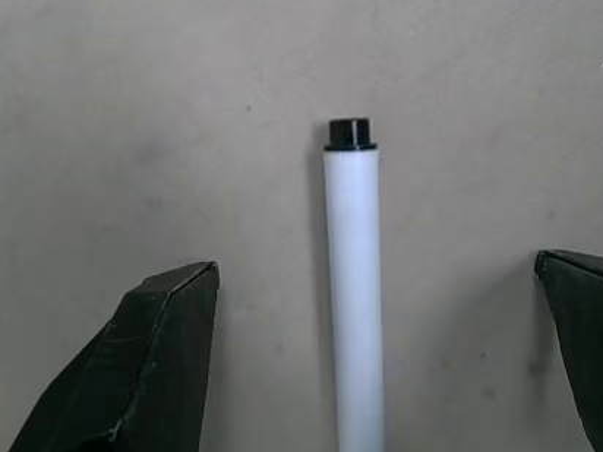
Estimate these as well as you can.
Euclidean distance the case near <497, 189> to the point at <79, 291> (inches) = no case visible
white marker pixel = <357, 310>
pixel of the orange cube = no orange cube in view
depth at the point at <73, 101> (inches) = 4.5
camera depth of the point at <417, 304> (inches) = 4.5
